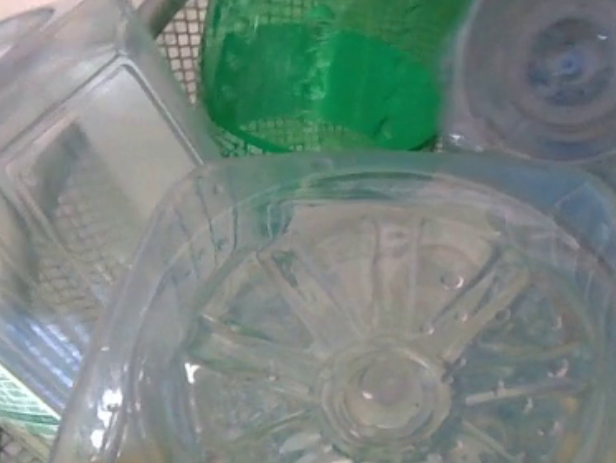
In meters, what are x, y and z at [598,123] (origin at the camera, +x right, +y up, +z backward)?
(0.047, 0.018, -0.101)

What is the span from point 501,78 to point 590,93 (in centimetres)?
1.5

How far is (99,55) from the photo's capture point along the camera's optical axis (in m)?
0.112

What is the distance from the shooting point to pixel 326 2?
0.122 m

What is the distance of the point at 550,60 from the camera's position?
0.106 metres

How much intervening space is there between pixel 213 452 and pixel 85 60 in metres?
0.071

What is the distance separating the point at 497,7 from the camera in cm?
10.5

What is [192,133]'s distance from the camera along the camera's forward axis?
4.61 inches

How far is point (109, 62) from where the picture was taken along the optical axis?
0.112 meters

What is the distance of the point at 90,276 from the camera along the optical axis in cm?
11.2

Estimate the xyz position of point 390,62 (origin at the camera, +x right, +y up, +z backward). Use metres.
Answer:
(0.016, 0.032, -0.123)

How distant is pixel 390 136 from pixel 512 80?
0.025 metres

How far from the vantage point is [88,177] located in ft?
0.366

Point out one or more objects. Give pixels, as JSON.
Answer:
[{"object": "clear bottle", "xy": [383, 394]}]

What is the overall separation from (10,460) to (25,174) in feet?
0.243
